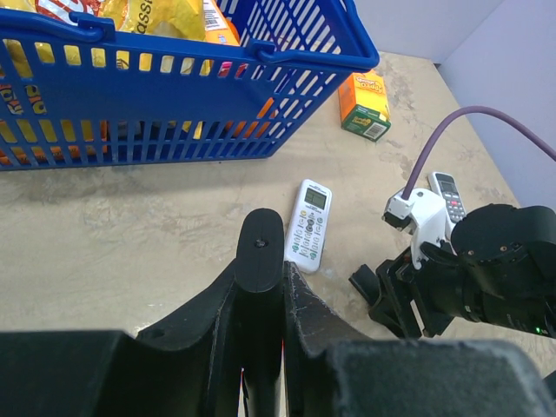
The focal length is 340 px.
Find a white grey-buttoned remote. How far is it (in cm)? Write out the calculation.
Pixel: (304, 248)
Opposite edges: (290, 222), (325, 229)
Apparent span = sqrt((325 - 290)**2 + (229 - 222)**2) = 36 px
Actual span ~ 4.9 cm
Distance from the camera = focal length * actual span / apparent span = 340 * 4.9 / 36 = 46.3 cm
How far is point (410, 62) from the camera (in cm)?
80.7
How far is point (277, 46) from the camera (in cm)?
45.5
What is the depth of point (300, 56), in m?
0.29
